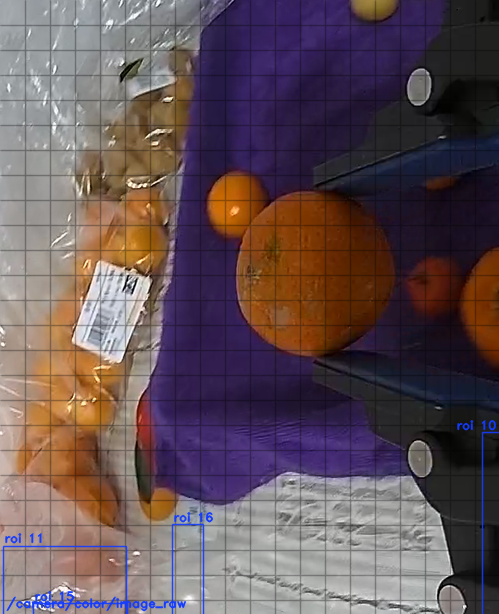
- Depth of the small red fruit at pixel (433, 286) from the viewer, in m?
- 0.172 meters.
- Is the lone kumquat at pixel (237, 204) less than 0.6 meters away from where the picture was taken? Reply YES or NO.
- YES.
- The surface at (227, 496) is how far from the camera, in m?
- 0.229 meters.
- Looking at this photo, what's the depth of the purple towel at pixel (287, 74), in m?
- 0.275 meters.
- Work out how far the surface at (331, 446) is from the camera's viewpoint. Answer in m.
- 0.170 meters.
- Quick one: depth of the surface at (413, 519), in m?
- 0.173 meters.
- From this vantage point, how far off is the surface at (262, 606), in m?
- 0.200 meters.
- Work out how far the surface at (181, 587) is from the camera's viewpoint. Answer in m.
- 0.223 meters.
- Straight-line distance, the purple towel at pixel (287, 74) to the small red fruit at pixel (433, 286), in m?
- 0.174 meters.
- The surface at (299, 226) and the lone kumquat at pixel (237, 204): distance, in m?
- 0.142 meters.
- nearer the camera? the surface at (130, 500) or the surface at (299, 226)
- The surface at (299, 226).
